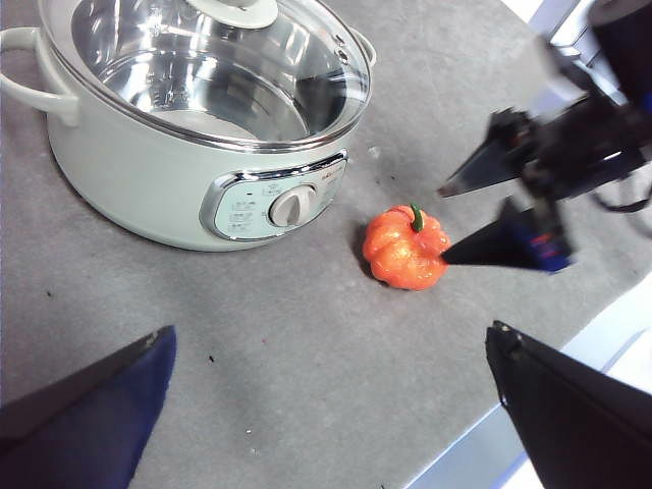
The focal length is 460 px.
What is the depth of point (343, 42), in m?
0.417
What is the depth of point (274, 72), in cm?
45.7
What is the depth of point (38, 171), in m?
0.400
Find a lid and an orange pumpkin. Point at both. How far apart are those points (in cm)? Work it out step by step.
Lid: at (283, 86), depth ~ 46.0 cm
Orange pumpkin: at (405, 241), depth ~ 42.6 cm
Difference across the image ~ 19.4 cm
Depth difference = 46.0 - 42.6 = 3.4 cm
Distance = sqrt(difference across the image**2 + depth difference**2) = sqrt(19.4**2 + 3.4**2) = 19.7 cm
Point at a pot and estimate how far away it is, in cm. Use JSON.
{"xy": [242, 87], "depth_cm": 47.5}
